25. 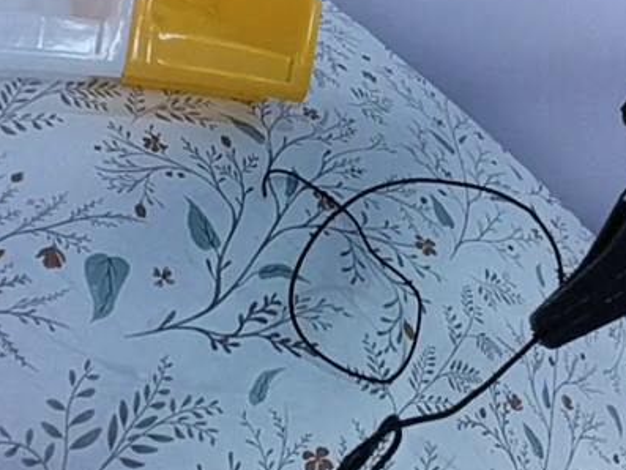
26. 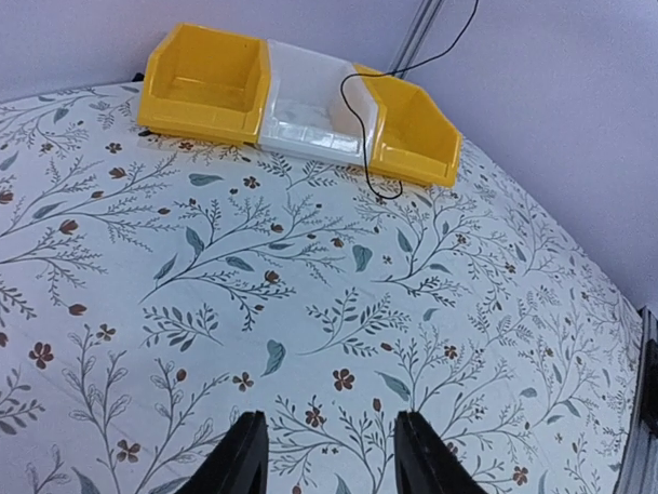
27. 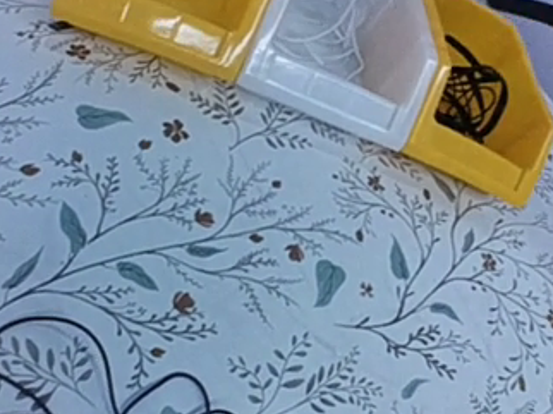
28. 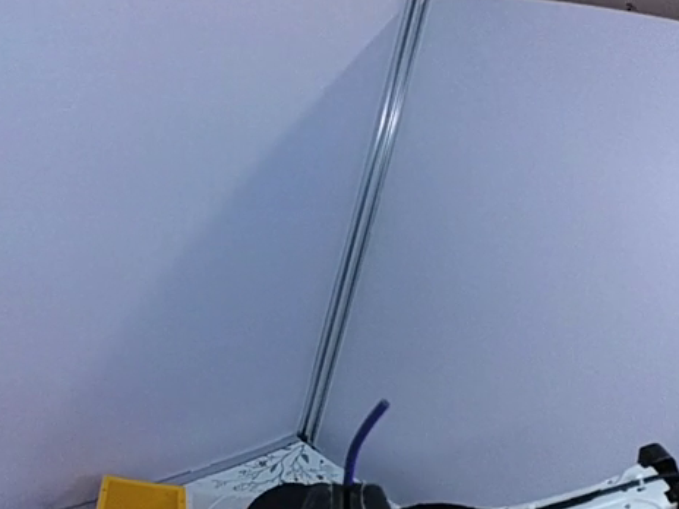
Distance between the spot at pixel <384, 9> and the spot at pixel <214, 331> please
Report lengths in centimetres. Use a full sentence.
A string stretched from the spot at pixel <384, 9> to the spot at pixel <214, 331> would measure 62.7 cm.
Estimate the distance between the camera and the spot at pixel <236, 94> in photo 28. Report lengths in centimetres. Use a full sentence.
The distance between the lens and the spot at pixel <236, 94> in photo 28 is 65.4 cm.
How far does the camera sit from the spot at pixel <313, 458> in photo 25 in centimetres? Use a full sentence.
The spot at pixel <313, 458> in photo 25 lies at roughly 20.5 cm from the camera.
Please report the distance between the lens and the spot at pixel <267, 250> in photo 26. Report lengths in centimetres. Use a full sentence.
The spot at pixel <267, 250> in photo 26 appears at a camera distance of 29.4 cm.
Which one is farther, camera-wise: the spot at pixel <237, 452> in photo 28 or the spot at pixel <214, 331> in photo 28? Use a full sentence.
Between the spot at pixel <237, 452> in photo 28 and the spot at pixel <214, 331> in photo 28, the one lying at greater depth is the spot at pixel <237, 452> in photo 28.
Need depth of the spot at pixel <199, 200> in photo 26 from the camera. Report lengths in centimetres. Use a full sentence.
The range from the camera to the spot at pixel <199, 200> in photo 26 is 30.2 cm.
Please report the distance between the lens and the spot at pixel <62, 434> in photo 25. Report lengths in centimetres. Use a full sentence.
The spot at pixel <62, 434> in photo 25 lies at roughly 16.3 cm from the camera.
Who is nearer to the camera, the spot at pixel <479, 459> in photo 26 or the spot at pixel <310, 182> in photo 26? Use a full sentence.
For the spot at pixel <479, 459> in photo 26 versus the spot at pixel <310, 182> in photo 26, closer to the camera is the spot at pixel <479, 459> in photo 26.
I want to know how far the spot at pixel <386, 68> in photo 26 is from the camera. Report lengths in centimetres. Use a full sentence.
The photo places the spot at pixel <386, 68> in photo 26 at a depth of 76.1 cm.
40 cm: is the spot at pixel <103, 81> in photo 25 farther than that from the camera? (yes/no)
No
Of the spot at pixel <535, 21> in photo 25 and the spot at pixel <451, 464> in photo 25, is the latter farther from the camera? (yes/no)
No
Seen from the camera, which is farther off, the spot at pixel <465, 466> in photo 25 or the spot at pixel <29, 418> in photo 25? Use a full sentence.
Of the two, the spot at pixel <465, 466> in photo 25 and the spot at pixel <29, 418> in photo 25, the farther is the spot at pixel <465, 466> in photo 25.
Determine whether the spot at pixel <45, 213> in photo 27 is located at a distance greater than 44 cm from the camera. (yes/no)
No
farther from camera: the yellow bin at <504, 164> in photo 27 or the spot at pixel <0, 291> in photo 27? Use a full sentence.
Between the yellow bin at <504, 164> in photo 27 and the spot at pixel <0, 291> in photo 27, the one lying at greater depth is the yellow bin at <504, 164> in photo 27.
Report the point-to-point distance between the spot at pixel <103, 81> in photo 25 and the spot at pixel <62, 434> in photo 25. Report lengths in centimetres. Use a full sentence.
As the crow flies, the spot at pixel <103, 81> in photo 25 to the spot at pixel <62, 434> in photo 25 is 20.7 cm.
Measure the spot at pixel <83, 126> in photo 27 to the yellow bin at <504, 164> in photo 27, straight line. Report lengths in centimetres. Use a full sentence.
Going straight from the spot at pixel <83, 126> in photo 27 to the yellow bin at <504, 164> in photo 27 covers 29.4 cm.
